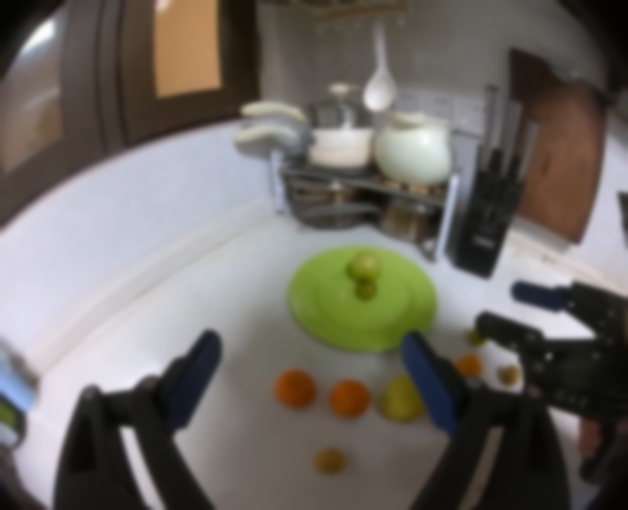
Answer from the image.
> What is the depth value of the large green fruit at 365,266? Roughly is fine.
36 cm
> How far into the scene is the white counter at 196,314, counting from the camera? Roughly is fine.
34 cm
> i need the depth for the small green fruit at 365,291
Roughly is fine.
34 cm
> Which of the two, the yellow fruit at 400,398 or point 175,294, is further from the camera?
point 175,294
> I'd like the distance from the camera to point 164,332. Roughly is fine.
31 cm
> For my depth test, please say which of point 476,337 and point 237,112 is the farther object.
point 237,112
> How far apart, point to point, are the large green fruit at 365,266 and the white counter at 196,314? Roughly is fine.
27 cm
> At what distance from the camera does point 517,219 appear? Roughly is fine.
42 cm
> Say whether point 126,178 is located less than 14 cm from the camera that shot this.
no
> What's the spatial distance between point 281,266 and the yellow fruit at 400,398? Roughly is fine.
31 cm
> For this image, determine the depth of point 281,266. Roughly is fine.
44 cm
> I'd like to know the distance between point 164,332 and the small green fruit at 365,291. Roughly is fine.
31 cm
